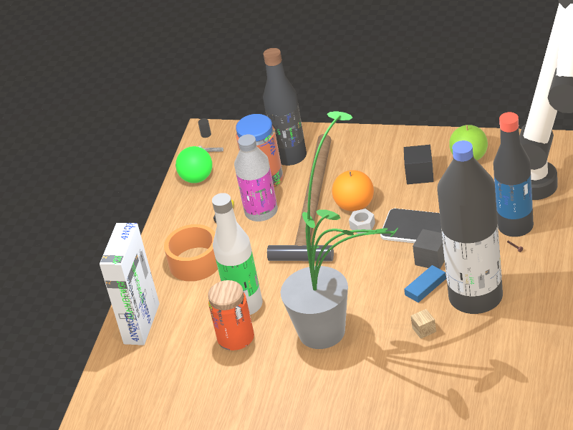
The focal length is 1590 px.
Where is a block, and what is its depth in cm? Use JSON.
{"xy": [423, 323], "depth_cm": 251.3}
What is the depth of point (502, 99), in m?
4.115
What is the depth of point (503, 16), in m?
4.385
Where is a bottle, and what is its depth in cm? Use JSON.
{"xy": [470, 233], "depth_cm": 243.6}
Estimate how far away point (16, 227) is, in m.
4.008
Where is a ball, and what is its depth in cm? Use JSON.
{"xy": [193, 164], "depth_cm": 285.1}
